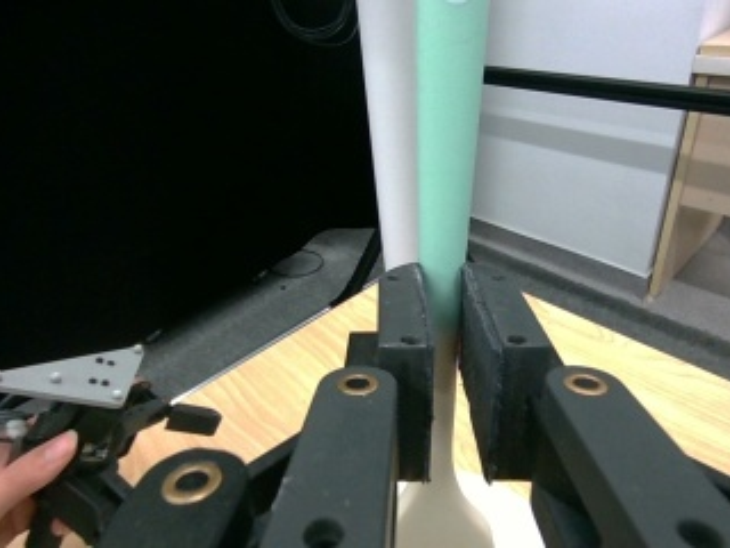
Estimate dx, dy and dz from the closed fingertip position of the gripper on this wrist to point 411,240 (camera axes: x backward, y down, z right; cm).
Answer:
(-5.9, -2.0, 0.0)

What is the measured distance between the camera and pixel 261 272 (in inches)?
68.72

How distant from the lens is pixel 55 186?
48.19 inches

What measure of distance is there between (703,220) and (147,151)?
1715 mm

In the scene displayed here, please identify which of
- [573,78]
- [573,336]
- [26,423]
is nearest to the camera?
[26,423]

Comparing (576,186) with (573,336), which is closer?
(573,336)

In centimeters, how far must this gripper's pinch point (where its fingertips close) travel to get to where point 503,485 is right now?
34.7

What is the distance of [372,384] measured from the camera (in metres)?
0.07

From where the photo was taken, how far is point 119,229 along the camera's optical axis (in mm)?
1362

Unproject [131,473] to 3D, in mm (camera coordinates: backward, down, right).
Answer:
(-463, 182, -212)

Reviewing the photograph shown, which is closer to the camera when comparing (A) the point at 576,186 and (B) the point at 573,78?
(B) the point at 573,78

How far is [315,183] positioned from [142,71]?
25.86 inches

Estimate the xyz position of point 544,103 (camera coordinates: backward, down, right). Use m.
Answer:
(-1.477, -0.519, 0.548)

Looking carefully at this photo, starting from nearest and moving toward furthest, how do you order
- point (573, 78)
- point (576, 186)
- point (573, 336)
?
point (573, 336) → point (573, 78) → point (576, 186)

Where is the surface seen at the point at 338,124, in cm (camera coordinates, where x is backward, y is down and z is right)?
(-173.2, -52.0, -8.8)

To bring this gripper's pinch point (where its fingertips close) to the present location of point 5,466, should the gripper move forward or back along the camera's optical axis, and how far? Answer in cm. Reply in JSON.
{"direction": "forward", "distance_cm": 20.6}

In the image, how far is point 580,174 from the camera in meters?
1.48

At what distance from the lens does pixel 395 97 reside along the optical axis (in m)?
0.15

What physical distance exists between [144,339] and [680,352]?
5.012ft

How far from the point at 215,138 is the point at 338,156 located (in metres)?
0.48

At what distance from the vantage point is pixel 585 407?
61 mm

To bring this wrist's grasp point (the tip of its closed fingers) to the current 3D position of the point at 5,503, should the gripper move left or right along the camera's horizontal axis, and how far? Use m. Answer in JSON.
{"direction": "left", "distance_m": 0.225}

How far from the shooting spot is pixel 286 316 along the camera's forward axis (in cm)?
165.7

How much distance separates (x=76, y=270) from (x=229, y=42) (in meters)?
0.73

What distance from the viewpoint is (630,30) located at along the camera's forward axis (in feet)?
3.96

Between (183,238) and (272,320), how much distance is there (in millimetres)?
376

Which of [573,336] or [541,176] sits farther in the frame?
[541,176]
